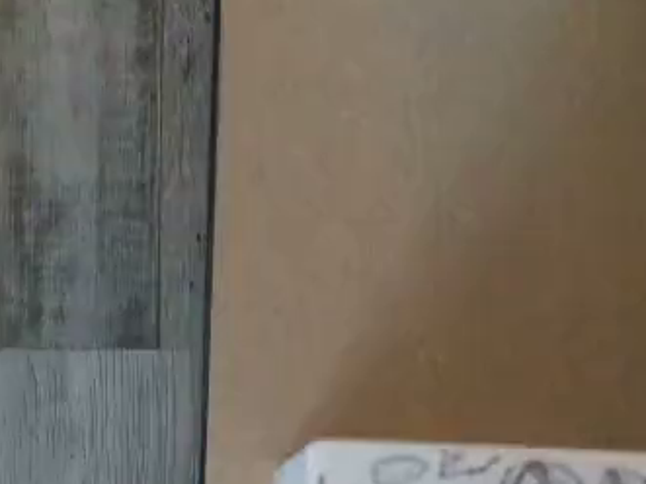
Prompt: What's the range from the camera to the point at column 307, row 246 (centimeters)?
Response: Around 30.2 cm.

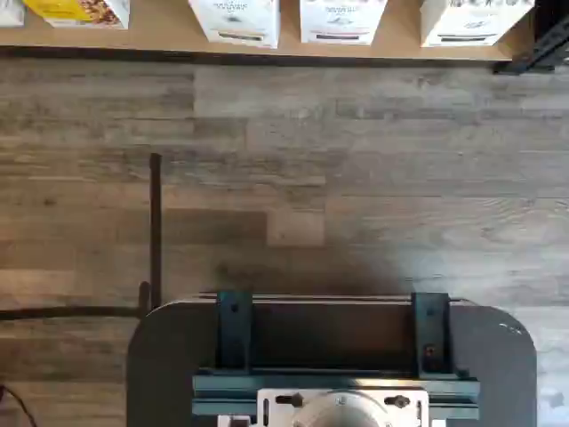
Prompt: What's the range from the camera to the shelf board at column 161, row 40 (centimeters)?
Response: Around 92.8 cm.

